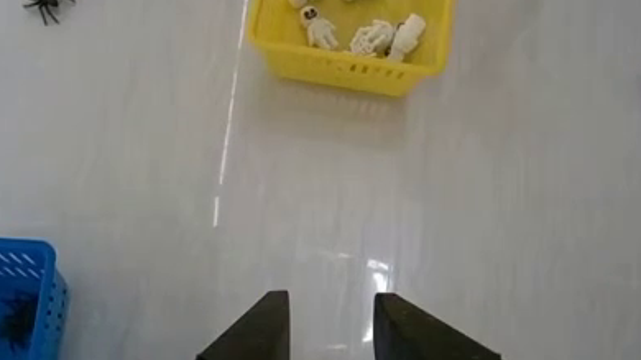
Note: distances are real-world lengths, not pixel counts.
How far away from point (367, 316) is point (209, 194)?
121 mm

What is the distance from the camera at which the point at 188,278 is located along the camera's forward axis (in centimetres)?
30.9

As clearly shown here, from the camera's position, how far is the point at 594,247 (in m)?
0.336

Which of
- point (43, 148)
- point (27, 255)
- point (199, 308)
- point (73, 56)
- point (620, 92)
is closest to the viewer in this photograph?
point (27, 255)

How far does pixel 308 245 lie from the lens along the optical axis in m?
0.321

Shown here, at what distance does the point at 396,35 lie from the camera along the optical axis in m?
0.349

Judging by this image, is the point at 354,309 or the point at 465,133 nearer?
the point at 354,309

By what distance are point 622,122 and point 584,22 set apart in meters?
0.076

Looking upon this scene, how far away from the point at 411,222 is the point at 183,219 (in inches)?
5.52

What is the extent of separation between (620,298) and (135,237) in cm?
29.5

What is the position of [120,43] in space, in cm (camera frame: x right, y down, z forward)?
(-13.4, -9.1, 35.4)

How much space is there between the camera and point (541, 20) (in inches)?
15.15

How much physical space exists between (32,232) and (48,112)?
3.12 inches

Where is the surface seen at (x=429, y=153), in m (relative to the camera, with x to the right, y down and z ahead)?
(0.069, -0.016, 0.346)

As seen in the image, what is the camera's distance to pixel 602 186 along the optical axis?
349mm

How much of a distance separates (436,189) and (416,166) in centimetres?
1.9

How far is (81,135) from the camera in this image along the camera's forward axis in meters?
0.332

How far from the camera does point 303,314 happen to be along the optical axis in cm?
30.8

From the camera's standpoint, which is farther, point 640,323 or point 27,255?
point 640,323

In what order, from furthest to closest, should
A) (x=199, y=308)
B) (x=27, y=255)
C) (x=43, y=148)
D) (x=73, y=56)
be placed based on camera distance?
(x=73, y=56)
(x=43, y=148)
(x=199, y=308)
(x=27, y=255)

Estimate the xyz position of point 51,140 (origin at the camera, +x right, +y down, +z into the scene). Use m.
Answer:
(-0.171, -0.025, 0.329)

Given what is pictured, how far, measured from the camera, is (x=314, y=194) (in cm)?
33.2

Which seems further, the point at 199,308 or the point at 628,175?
the point at 628,175
